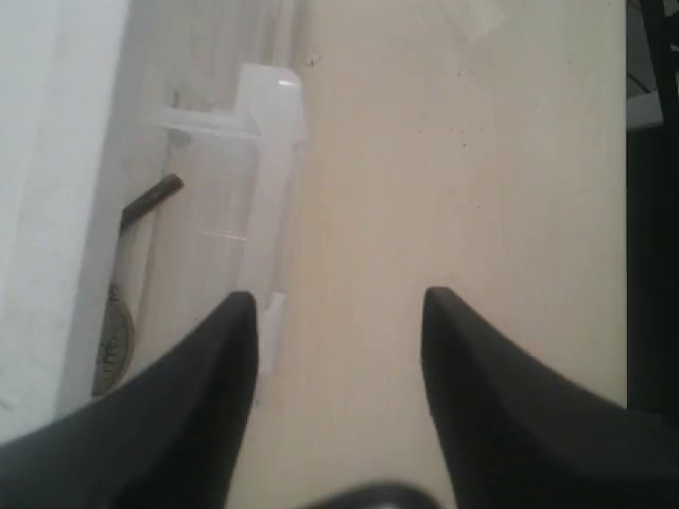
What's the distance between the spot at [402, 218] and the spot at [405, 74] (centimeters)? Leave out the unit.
10.8
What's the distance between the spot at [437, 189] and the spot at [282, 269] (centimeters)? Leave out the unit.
12.4
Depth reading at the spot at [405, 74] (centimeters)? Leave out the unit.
38.4
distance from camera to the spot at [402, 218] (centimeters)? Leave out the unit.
36.8
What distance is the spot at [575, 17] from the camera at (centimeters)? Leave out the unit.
38.4
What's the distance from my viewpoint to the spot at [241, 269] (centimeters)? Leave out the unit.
36.9
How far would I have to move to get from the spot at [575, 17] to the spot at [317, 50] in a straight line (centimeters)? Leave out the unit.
18.9
